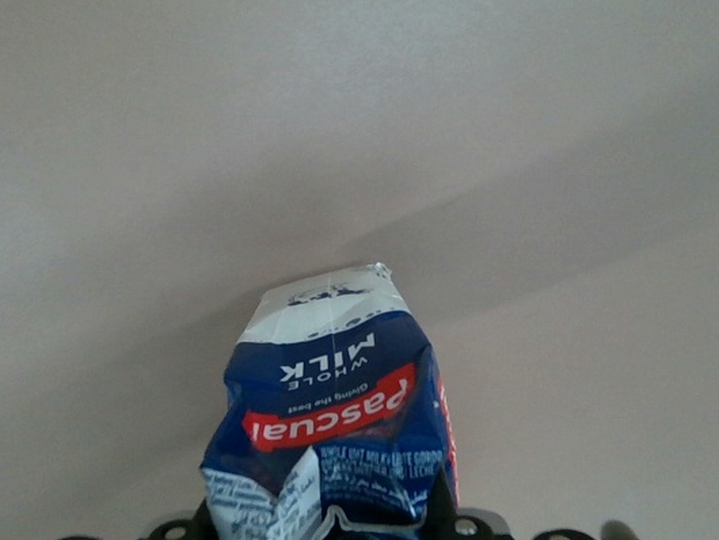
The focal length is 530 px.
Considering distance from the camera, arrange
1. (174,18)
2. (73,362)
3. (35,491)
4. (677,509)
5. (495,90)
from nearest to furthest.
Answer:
(174,18), (495,90), (73,362), (35,491), (677,509)

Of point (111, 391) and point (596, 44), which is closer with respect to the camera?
point (596, 44)

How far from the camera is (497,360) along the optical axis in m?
0.39

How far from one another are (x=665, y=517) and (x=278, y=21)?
50.5cm

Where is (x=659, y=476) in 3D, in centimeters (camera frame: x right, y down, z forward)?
(25.8, 17.7, 43.5)

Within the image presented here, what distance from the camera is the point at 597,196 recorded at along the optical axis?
359 millimetres

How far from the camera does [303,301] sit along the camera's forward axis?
0.851ft

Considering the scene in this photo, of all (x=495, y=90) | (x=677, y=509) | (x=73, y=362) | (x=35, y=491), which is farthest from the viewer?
(x=677, y=509)

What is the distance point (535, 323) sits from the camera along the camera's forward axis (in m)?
0.39

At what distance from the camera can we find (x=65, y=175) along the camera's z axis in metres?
0.33

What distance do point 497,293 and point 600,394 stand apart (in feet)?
0.41

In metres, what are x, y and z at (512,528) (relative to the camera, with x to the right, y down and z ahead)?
(0.132, 0.224, 0.442)

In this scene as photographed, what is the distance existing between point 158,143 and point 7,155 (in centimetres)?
9.2

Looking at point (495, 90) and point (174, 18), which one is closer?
point (174, 18)

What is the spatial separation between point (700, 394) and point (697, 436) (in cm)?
4.1

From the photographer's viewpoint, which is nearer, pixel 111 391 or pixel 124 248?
pixel 124 248

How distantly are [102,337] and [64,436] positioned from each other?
8.9 cm

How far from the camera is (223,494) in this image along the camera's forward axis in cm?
12.2

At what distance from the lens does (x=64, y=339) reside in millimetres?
365

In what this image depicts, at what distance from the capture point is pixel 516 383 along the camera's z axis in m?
0.40

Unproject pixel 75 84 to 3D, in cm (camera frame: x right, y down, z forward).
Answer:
(-17.0, -11.1, 31.9)

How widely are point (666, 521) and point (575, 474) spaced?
0.11m

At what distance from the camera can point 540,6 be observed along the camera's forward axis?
1.058 ft
